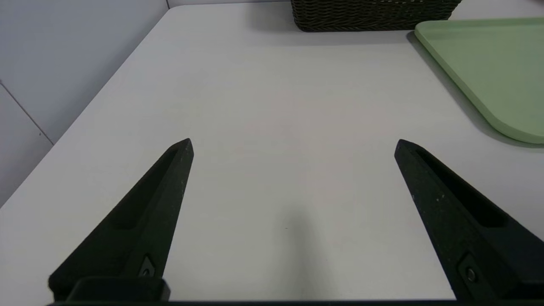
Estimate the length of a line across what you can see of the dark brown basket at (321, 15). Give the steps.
Actual size ~ 23.7 cm
Edges: (293, 15), (450, 15)
Size in the image = 450 - 293 = 157 px
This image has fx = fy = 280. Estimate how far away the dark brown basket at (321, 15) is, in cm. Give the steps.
Distance = focal length * actual size / size in the image = 280 * 23.7 / 157 = 42.3 cm
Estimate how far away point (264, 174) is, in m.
0.229
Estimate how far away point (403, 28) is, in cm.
42.5
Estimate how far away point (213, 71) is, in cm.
35.7
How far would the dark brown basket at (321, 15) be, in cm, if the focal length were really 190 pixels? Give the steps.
Distance = focal length * actual size / size in the image = 190 * 23.7 / 157 = 28.7 cm
